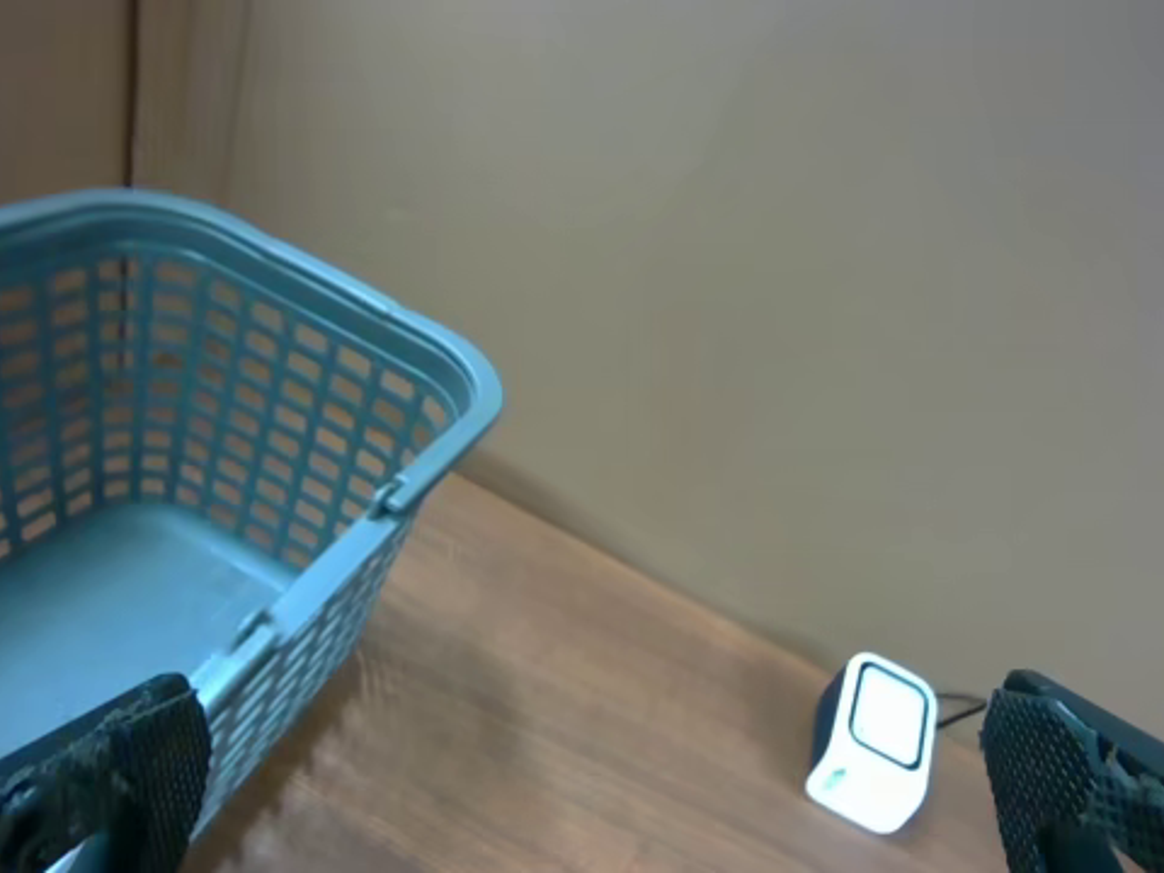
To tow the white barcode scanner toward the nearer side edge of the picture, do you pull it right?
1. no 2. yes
2
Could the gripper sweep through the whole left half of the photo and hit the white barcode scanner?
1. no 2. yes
1
